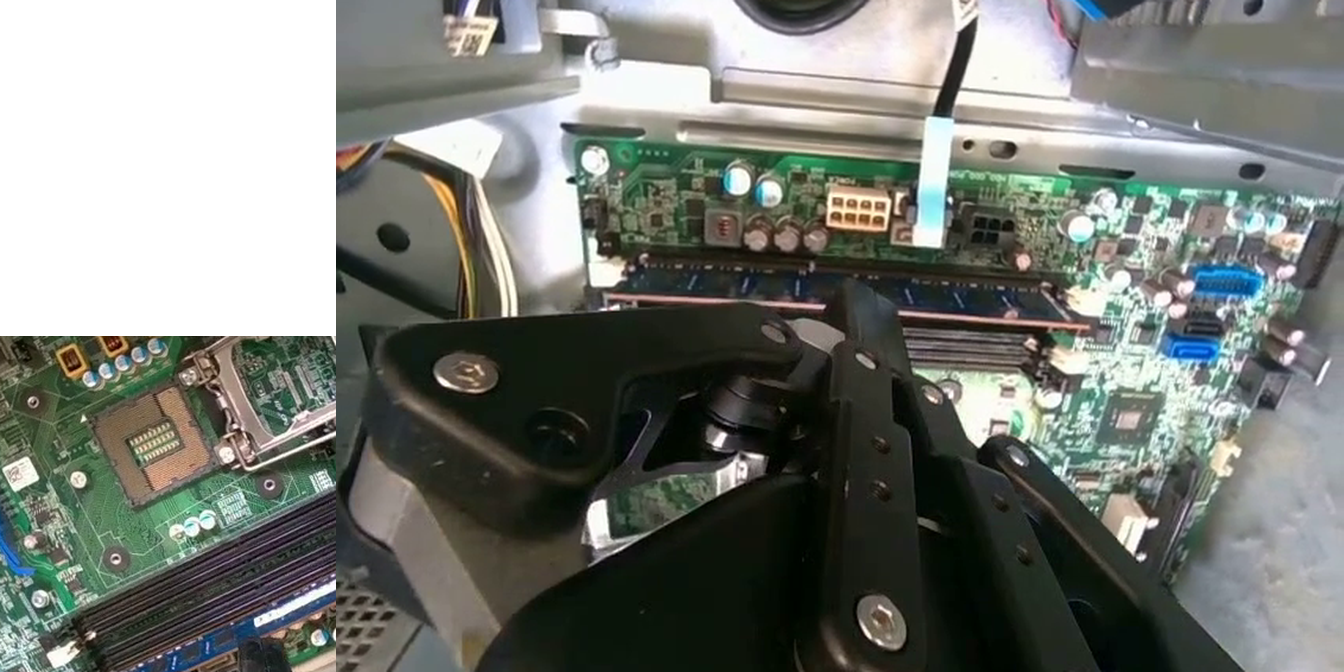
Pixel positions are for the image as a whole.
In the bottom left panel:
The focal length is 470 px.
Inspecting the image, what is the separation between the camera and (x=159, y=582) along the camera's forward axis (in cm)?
20.6

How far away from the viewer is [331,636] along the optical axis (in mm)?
202

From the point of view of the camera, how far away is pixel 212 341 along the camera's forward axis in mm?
198

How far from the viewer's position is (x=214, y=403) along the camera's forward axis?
0.200 meters

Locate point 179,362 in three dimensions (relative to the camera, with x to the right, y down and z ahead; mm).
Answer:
(5, -59, 198)

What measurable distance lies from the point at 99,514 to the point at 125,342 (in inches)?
2.87

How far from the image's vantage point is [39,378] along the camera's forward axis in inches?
8.19

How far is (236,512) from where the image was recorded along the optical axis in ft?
0.671

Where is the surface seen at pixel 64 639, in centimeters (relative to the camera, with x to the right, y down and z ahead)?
(-4.3, 5.7, 20.2)

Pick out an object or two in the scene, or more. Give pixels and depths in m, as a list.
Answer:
- motherboard (145, 448): 0.205 m
- ram (315, 596): 0.178 m

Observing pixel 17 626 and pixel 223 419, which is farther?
pixel 17 626

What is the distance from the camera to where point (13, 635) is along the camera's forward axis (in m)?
0.223

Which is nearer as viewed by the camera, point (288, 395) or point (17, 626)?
point (288, 395)

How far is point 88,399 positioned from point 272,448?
0.265 feet

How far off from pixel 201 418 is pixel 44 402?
0.220ft

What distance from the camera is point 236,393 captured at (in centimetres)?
19.2

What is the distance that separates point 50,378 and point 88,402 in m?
0.019
